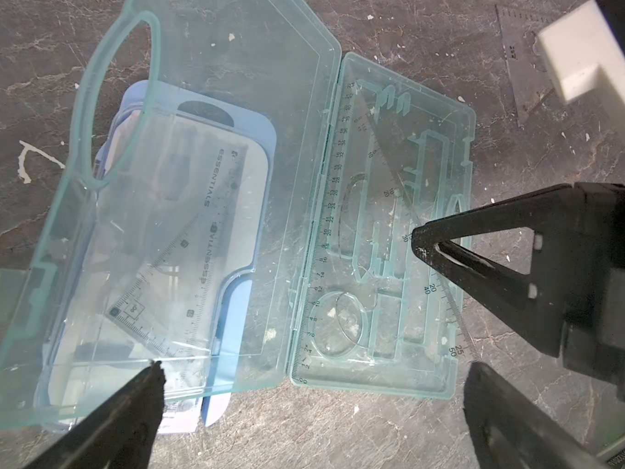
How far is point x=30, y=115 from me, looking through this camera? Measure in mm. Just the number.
191

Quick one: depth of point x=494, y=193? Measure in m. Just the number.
0.321

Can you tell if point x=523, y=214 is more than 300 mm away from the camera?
No.

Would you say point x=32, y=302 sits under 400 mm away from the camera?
Yes.

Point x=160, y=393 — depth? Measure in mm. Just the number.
98

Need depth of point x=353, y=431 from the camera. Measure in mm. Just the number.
249

